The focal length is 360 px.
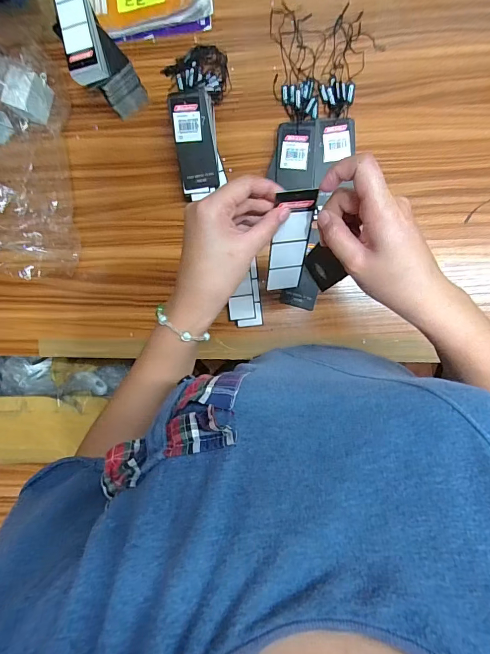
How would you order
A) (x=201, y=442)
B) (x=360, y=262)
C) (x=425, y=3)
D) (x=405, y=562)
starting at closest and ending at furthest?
(x=405, y=562), (x=201, y=442), (x=360, y=262), (x=425, y=3)

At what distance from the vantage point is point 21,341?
0.559 meters

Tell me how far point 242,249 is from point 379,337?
0.281 m

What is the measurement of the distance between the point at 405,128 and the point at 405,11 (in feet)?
0.514

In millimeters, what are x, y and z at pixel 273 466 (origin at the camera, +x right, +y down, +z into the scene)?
(14, 70, 182)

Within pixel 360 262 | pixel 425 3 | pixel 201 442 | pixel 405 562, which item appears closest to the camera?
pixel 405 562

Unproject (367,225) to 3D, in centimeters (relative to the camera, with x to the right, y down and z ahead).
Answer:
(8.5, -7.1, 25.2)

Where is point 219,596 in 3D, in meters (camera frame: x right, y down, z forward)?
(-0.010, 0.101, 0.135)

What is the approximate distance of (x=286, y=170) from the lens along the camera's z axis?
48.7cm

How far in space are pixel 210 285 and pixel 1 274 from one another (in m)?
0.390

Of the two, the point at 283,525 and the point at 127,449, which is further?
the point at 127,449

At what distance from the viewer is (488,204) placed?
1.568ft

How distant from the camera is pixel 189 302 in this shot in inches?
11.42

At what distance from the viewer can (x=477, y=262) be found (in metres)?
0.479

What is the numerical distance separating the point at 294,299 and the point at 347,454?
0.332m

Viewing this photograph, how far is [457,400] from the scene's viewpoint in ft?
0.655

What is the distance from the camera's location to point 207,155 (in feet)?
1.565

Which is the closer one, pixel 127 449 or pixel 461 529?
pixel 461 529

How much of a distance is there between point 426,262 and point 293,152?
29.7cm

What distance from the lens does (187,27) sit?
1.713ft

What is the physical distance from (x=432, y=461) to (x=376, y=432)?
0.094 ft

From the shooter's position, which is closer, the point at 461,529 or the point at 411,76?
the point at 461,529

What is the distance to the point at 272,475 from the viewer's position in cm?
17.8
